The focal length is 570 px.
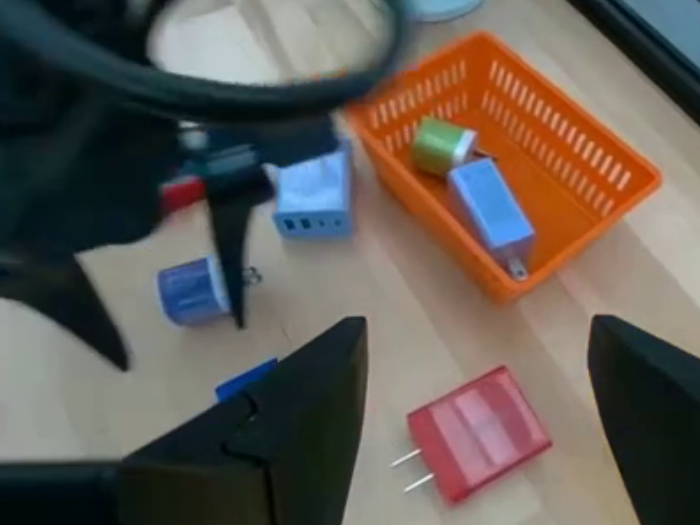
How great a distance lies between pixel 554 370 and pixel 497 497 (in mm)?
73

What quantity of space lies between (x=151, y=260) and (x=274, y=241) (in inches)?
2.89

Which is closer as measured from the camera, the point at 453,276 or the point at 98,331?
the point at 98,331

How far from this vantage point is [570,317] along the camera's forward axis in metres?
0.316

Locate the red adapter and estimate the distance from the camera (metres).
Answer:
(476,430), 0.268 metres

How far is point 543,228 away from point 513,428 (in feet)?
0.433

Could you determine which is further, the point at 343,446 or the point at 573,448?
the point at 573,448

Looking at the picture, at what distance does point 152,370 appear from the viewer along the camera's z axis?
328 mm

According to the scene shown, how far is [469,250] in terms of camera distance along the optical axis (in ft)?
0.937

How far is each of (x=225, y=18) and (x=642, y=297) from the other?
0.373 m

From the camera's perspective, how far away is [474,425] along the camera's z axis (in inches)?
10.60

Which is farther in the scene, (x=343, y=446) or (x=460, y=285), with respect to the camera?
(x=460, y=285)

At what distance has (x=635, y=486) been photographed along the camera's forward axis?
8.3 centimetres

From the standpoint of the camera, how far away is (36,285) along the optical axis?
0.771ft

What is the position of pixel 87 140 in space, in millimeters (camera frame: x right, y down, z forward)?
(-69, -33, 162)

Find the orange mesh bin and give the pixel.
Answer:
(577, 168)

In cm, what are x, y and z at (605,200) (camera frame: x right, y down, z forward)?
(15.5, -3.7, 32.9)

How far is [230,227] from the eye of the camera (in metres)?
0.247

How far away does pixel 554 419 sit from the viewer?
11.43 inches
